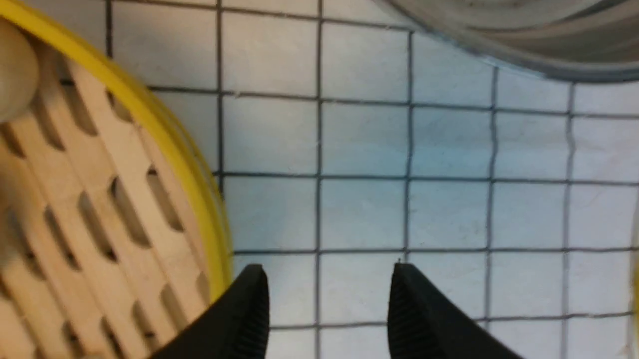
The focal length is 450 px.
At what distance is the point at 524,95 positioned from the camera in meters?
0.244

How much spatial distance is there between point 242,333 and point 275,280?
133 millimetres

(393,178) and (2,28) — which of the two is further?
(393,178)

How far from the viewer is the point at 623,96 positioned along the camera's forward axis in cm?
25.9

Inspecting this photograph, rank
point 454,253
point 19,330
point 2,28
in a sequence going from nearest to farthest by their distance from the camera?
point 2,28
point 19,330
point 454,253

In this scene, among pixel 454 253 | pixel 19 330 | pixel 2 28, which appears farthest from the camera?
pixel 454 253

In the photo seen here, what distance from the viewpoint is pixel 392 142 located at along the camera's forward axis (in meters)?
0.227

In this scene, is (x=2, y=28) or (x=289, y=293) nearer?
(x=2, y=28)

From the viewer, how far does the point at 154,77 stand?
0.198 meters

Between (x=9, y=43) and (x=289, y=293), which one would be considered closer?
(x=9, y=43)

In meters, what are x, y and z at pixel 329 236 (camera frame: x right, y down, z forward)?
(0.004, 0.026, 0.223)

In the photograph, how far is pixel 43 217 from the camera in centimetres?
19.0

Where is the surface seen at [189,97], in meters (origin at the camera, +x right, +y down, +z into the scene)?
(-0.059, -0.039, 0.202)

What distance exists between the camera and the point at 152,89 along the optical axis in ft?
0.649

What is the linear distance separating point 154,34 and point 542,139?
205mm

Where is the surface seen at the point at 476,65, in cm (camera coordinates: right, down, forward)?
(8.0, -6.2, 23.5)

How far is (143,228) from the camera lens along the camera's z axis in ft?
0.657

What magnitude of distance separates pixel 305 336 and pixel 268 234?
0.055 meters

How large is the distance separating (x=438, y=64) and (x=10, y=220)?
20.8cm

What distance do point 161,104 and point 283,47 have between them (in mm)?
61

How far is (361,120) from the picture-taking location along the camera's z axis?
222 millimetres

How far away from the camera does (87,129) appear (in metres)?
0.192

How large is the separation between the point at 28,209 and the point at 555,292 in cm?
27.0
